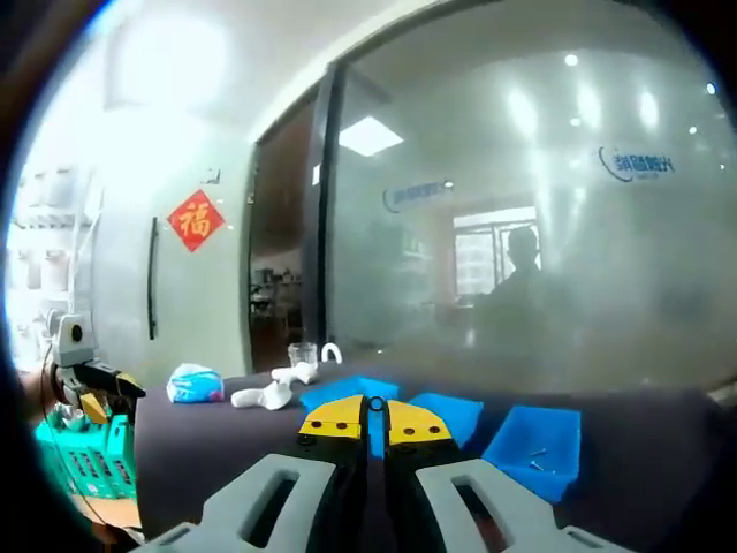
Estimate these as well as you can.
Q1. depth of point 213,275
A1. About 136.1 centimetres

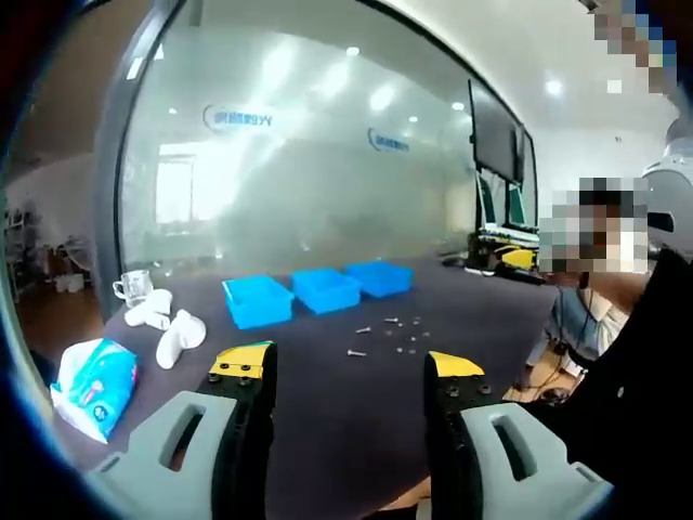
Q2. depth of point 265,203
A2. About 69.2 centimetres

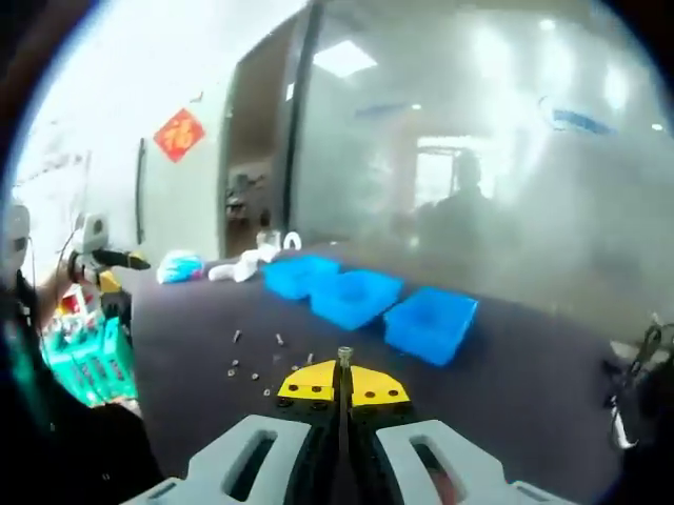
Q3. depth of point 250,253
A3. About 69.1 centimetres

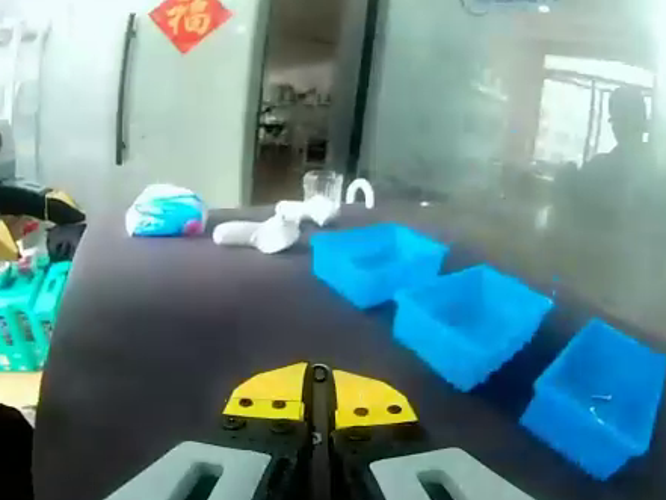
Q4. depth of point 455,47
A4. About 54.6 centimetres

